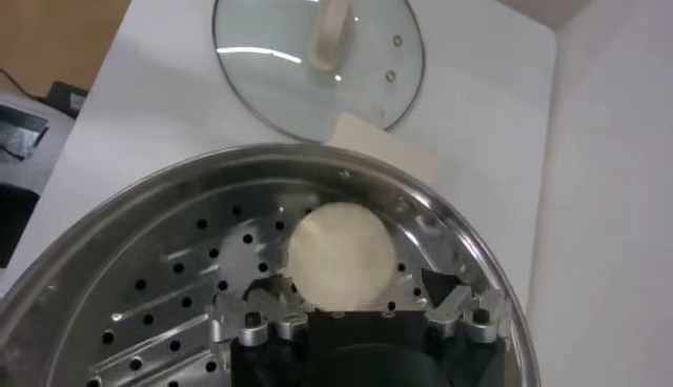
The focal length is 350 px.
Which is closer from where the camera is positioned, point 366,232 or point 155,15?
point 366,232

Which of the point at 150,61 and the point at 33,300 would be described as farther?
the point at 150,61

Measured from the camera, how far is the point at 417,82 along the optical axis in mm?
482

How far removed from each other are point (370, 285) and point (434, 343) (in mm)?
90

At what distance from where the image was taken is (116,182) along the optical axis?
373 mm

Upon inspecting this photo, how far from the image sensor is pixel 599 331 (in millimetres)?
379

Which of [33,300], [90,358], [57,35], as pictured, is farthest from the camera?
[57,35]

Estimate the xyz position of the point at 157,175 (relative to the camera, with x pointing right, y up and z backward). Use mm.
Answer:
(-120, 16, -227)

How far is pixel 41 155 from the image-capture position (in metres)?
0.805

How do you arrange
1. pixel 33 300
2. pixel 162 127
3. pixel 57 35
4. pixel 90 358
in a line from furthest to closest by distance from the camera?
pixel 57 35, pixel 162 127, pixel 90 358, pixel 33 300

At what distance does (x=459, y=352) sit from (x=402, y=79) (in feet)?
1.337

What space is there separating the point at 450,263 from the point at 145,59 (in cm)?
40.2

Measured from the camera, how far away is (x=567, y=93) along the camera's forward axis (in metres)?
0.529

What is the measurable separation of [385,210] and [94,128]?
0.335m

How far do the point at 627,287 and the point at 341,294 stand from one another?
1.114 feet

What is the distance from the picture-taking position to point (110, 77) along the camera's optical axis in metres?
0.390

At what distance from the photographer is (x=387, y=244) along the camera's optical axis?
24.8 centimetres

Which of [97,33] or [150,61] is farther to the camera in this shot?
[97,33]

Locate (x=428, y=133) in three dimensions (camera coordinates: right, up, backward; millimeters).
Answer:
(123, 92, -474)

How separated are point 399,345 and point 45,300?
0.589ft

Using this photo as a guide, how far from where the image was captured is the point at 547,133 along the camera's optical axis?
528 mm

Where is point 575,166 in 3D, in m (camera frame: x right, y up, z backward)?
(0.327, 0.046, -0.475)

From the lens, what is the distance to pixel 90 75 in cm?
101.5
